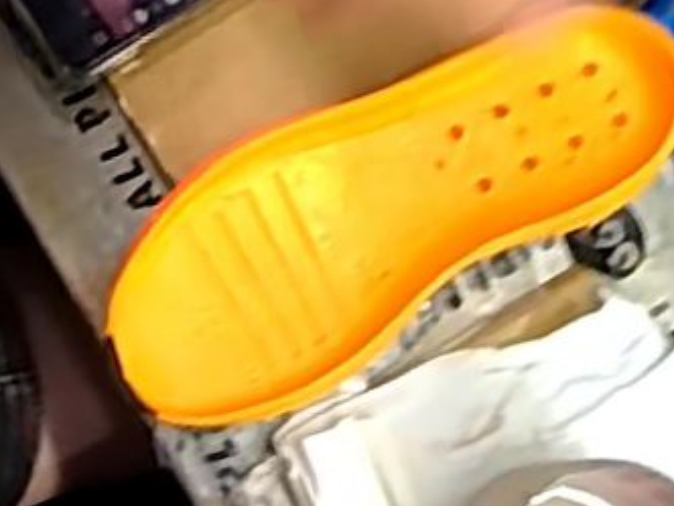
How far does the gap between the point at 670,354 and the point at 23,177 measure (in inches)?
10.20

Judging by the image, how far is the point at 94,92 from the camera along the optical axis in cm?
46.0

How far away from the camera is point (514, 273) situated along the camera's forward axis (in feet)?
1.557

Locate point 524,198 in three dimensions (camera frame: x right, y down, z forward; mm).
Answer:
(69, -20, 450)

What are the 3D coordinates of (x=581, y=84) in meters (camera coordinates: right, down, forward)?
(0.092, -0.064, 0.461)

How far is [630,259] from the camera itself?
48.3cm

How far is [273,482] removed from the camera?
1.436ft

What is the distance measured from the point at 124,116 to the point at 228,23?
56mm

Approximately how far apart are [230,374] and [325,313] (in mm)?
42

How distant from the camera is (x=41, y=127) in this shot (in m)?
0.457

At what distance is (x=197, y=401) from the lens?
1.383 ft

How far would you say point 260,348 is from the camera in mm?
433

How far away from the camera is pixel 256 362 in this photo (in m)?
0.431

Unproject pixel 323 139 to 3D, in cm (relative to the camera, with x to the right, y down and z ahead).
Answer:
(-0.5, -4.2, 44.4)

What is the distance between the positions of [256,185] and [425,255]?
67 mm

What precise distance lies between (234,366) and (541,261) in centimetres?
13.3

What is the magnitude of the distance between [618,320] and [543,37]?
111 mm

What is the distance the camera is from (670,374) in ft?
1.535
